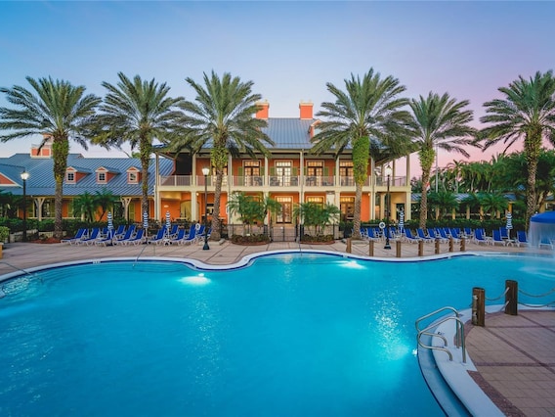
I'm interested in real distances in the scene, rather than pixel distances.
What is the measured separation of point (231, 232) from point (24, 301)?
13.3 metres

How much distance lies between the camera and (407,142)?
2015 cm

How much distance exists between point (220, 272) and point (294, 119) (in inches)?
959

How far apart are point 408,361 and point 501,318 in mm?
3052

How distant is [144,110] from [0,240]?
480 inches

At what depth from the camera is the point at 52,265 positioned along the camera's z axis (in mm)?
12672

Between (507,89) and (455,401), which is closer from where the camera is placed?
(455,401)

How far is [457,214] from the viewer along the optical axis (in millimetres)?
30859

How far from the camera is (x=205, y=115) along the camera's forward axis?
20.0m

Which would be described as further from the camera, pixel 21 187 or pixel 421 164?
pixel 21 187

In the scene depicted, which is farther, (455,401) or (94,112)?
(94,112)

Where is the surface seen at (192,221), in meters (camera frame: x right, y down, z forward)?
(-7.31, 1.15, 24.28)

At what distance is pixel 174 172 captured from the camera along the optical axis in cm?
3035

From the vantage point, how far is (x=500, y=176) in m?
27.8

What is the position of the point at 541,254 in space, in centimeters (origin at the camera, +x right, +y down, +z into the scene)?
(1525, 262, 1520)

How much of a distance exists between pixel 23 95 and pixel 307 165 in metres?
22.6

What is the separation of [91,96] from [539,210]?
40.3 metres

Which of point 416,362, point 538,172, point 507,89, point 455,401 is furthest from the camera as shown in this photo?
point 538,172

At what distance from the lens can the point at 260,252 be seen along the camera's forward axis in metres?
15.8

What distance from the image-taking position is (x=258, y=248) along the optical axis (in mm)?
17506

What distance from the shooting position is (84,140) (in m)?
21.8

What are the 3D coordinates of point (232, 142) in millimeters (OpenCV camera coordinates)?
(-3760, -5513, 23206)

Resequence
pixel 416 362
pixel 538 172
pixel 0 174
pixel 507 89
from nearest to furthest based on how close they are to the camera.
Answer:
pixel 416 362, pixel 507 89, pixel 538 172, pixel 0 174
